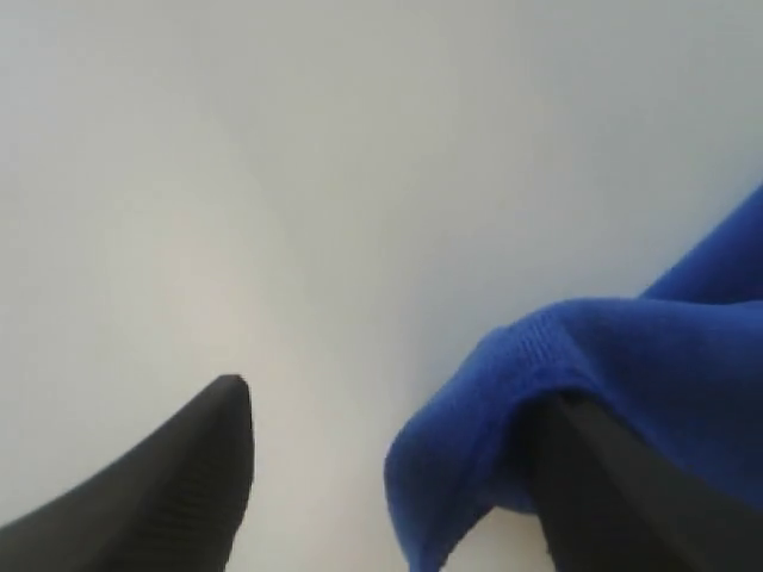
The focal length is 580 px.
(1) What forward distance along the approach axis separates the fingertips from the towel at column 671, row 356 in centimetres? Reply in plain English.
Solution: The forward distance from the fingertips along the approach axis to the towel is 1.3 cm.
(2) Relative to my fingertips, how far to the side is the towel in centimetres? Reply in plain English.
Solution: The horizontal offset in the image from the tool tip to the towel is 6.3 cm right.
